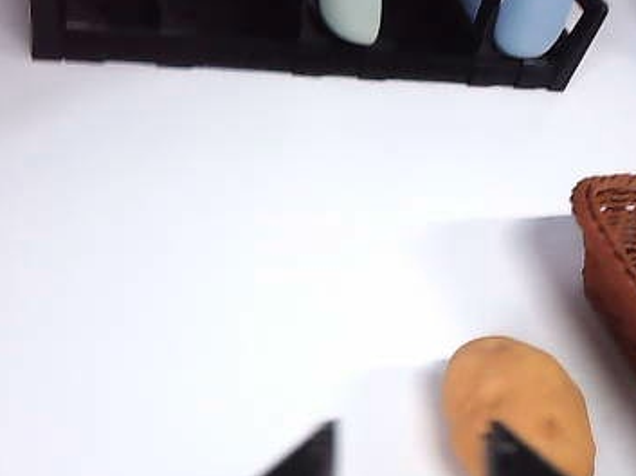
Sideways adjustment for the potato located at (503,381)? Right by 4.1 centimetres
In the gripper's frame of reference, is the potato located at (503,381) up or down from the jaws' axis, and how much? Down by 9.7 centimetres
